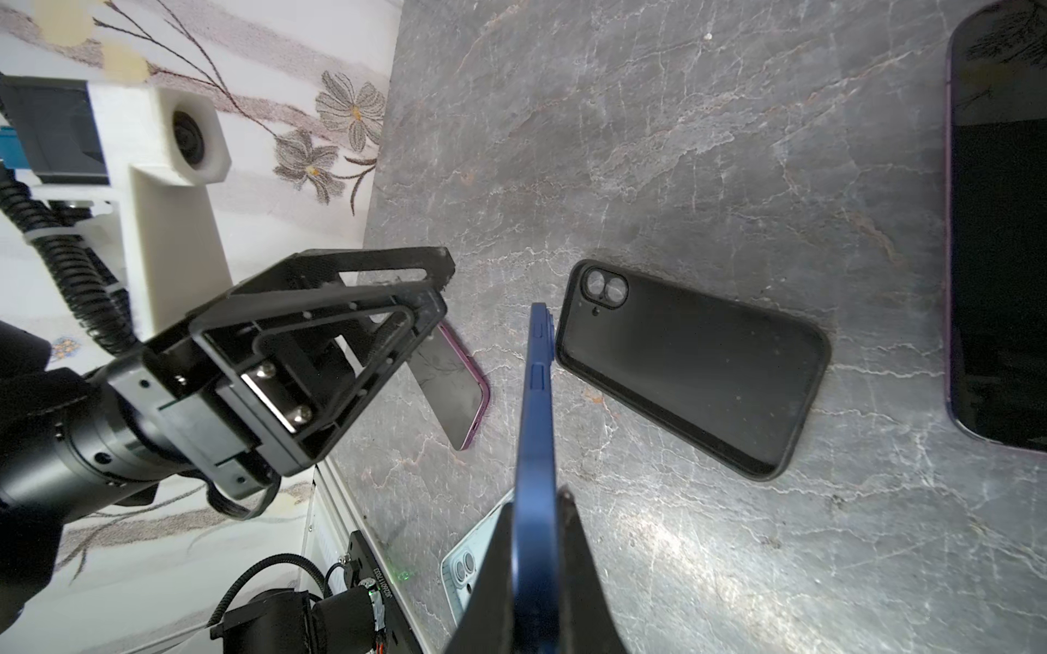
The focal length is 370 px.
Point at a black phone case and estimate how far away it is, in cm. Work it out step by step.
Location: (706, 362)
Edge pixels: (659, 424), (707, 295)
Size in pixels = sqrt((707 - 659)^2 + (424 - 295)^2) = 138 px
Physical size: about 7.3 cm
Depth = focal length * physical size / size in pixels = 370 * 7.3 / 138 = 19.6 cm
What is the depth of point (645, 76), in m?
0.242
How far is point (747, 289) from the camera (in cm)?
18.8
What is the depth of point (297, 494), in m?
0.658
